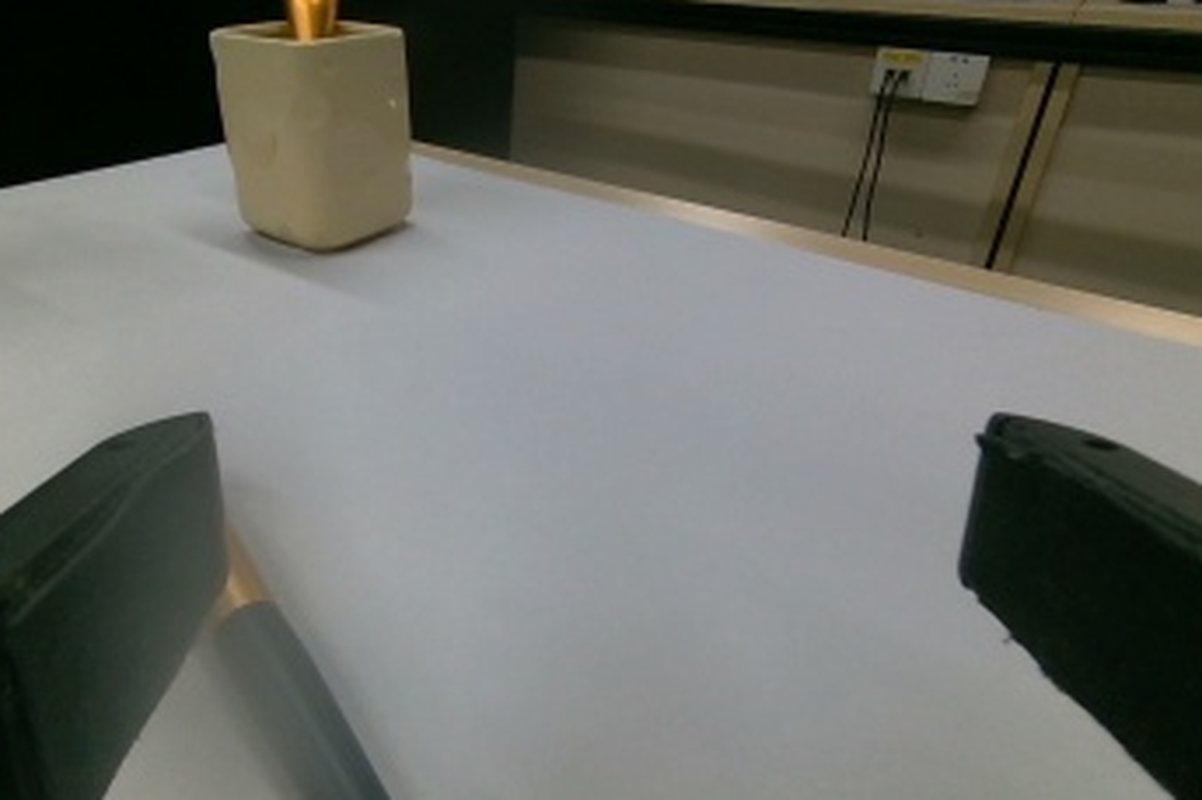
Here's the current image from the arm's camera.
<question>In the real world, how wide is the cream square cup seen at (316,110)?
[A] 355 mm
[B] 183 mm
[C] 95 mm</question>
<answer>C</answer>
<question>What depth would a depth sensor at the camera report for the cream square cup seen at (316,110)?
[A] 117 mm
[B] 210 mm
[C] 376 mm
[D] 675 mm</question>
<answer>C</answer>
